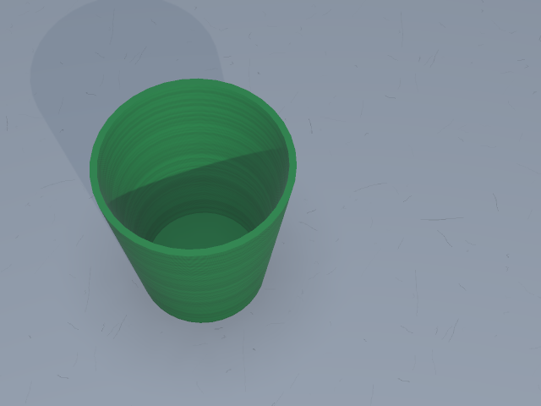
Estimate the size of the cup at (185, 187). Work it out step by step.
Physical span ≈ 10.5 cm
Edges: (151, 297), (220, 81)
Apparent span = √((220 - 151)² + (297 - 81)²) = 227 px
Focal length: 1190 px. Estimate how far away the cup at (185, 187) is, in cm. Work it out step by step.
Distance from the camera = focal length × physical span / apparent span = 1190 × 10.5 / 227 = 55.0 cm
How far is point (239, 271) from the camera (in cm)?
50.1
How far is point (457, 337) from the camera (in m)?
0.553
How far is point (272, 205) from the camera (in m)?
0.529
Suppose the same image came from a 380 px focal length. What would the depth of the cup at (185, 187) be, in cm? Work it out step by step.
Distance from the camera = focal length × physical span / apparent span = 380 × 10.5 / 227 = 17.6 cm
